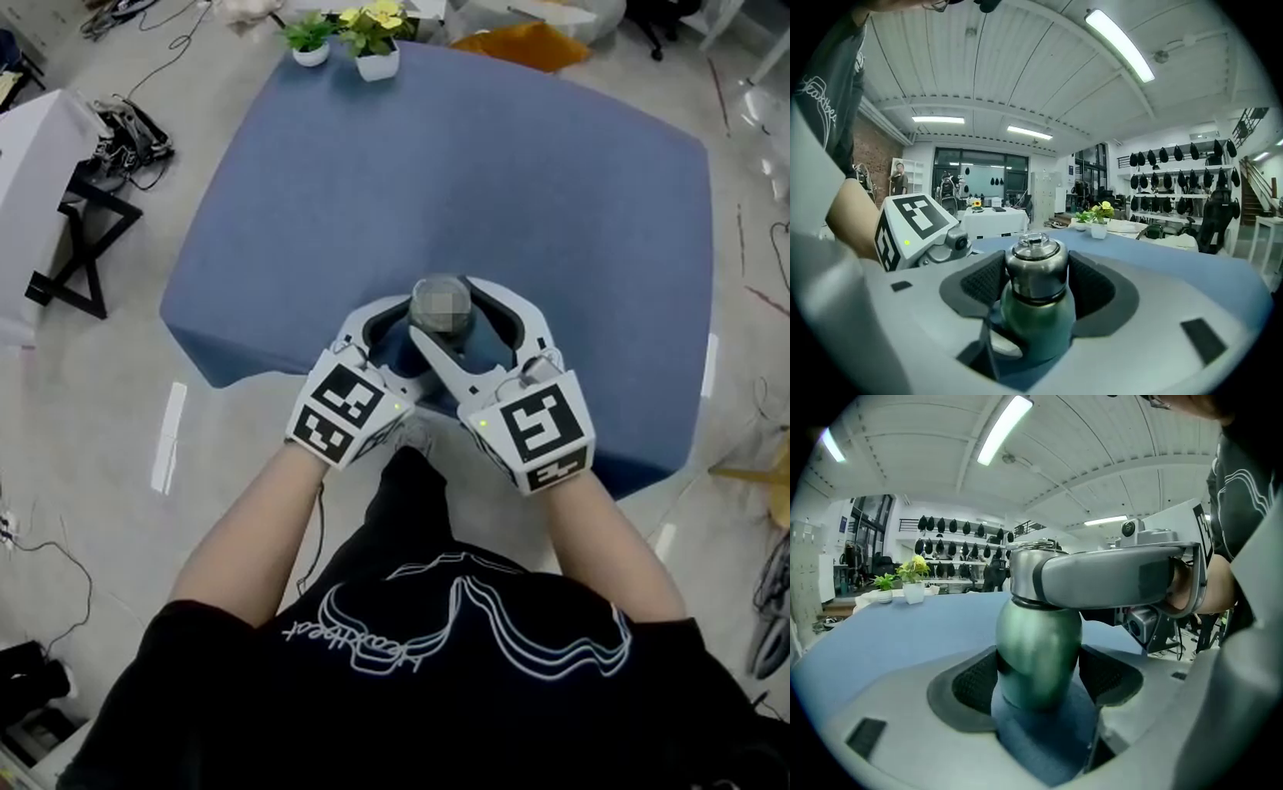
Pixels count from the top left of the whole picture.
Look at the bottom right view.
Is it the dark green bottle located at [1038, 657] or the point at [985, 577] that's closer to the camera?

the dark green bottle located at [1038, 657]

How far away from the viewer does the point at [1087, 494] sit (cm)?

approximately 212.6 cm

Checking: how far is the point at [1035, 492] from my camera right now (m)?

approximately 2.347 m

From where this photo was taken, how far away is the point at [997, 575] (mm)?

approximately 1974 mm

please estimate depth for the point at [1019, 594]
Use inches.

approximately 2.8 in

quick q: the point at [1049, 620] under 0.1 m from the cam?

yep

